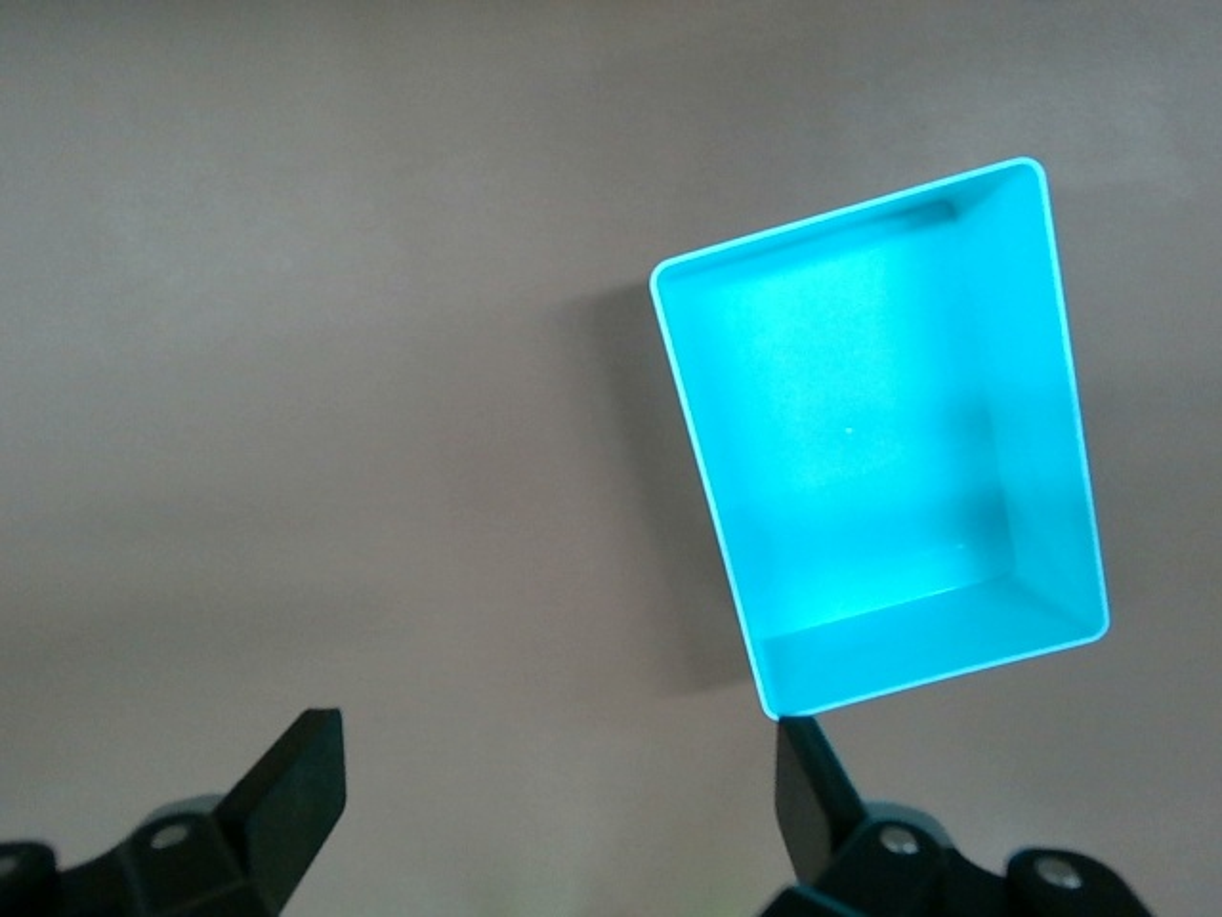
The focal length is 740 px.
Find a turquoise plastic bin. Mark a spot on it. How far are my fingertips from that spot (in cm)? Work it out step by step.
Where the fingertips would meet: at (566, 730), depth ≈ 16.4 cm
Turquoise plastic bin: at (871, 362), depth ≈ 55.3 cm
Ahead = object depth − fingertip depth = 55.3 − 16.4 = 38.9 cm
Right of the fingertips ≈ 20.3 cm
Down from the fingertips ≈ -13.4 cm
Straight-line distance = √(ahead² + right² + down²) = √(38.9² + 20.3² + (-13.4)²) = 45.9 cm
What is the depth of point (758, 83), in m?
0.513
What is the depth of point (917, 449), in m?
0.567
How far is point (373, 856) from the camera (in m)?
0.649
